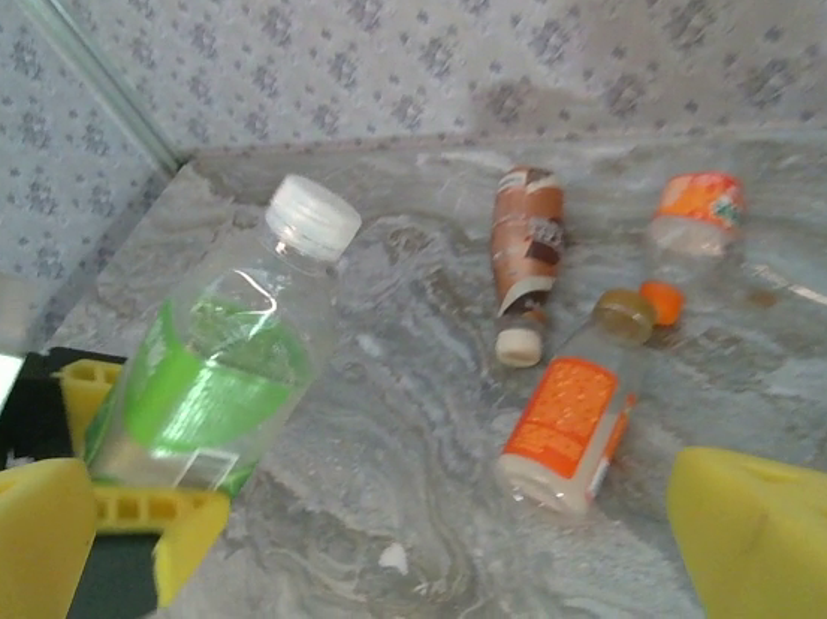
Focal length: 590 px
If you swept your gaze across the photo from one side edge to the other, which edge, left or right, should you start from to reach the bottle at (241, 338) as early as possible? Format: JSON -> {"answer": "left"}
Which side should I shove the bottle at (241, 338) from, right or left, so it slides out of the frame across the closer side edge? Format: JSON -> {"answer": "right"}
